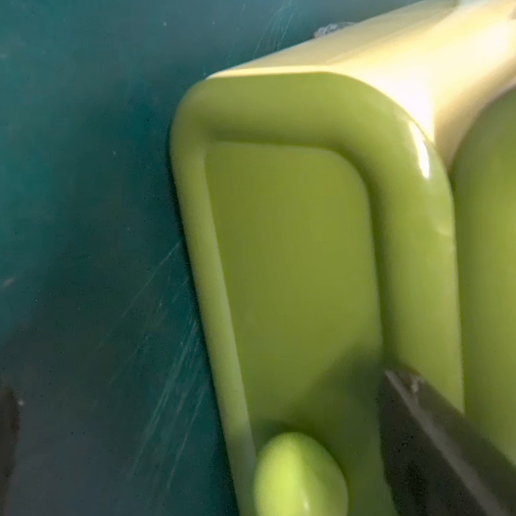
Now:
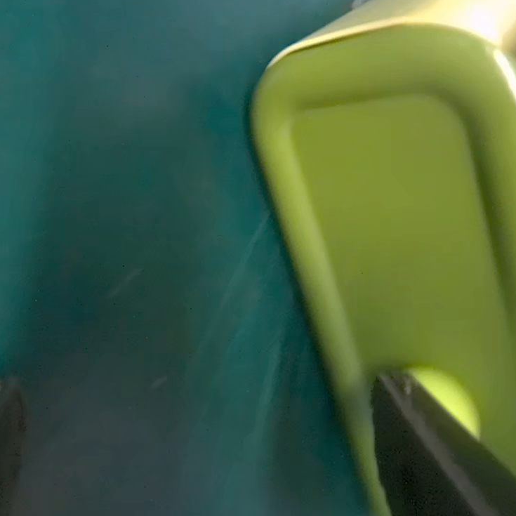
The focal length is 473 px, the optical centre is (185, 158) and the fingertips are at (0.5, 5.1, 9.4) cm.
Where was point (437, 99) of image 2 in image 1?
[345, 160]
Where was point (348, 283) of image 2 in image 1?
[243, 331]
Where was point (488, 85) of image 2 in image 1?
[396, 158]
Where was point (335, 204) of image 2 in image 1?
[238, 246]
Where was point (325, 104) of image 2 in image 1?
[239, 140]
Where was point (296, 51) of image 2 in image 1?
[219, 78]
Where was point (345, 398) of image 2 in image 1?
[233, 444]
